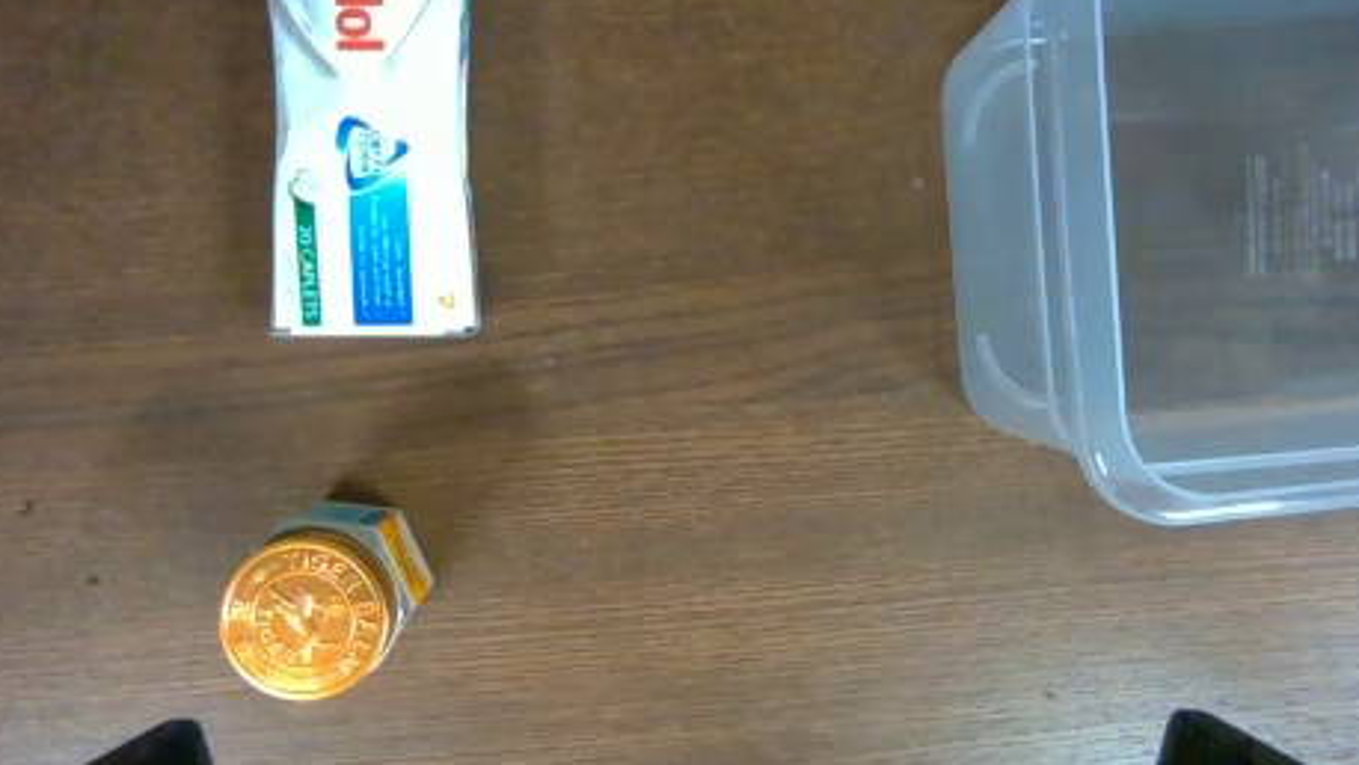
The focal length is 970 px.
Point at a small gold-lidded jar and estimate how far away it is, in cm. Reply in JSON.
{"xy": [324, 591], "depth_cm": 22.1}
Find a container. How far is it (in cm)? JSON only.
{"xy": [1295, 90], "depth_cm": 28.5}
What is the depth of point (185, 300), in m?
0.263
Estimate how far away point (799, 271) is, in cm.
27.8
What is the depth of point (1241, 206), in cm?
28.6
